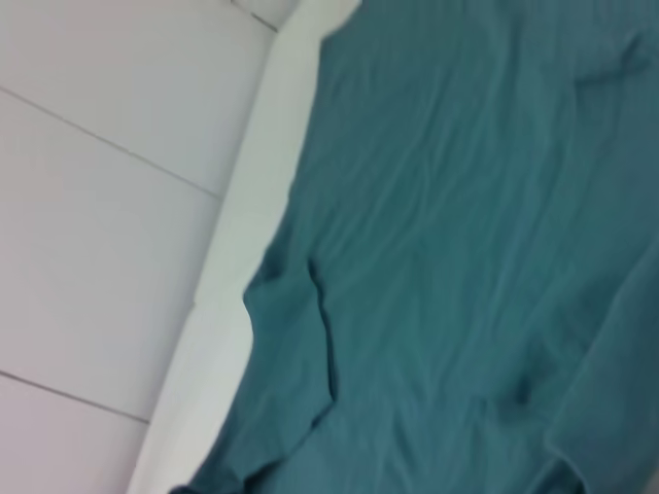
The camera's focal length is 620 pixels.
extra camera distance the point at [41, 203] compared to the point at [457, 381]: 59 centimeters
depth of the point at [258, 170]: 93 centimeters
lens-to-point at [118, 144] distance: 102 centimeters
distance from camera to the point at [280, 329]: 57 centimeters
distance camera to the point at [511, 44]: 44 centimeters
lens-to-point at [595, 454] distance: 25 centimeters
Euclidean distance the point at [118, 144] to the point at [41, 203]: 16 centimeters
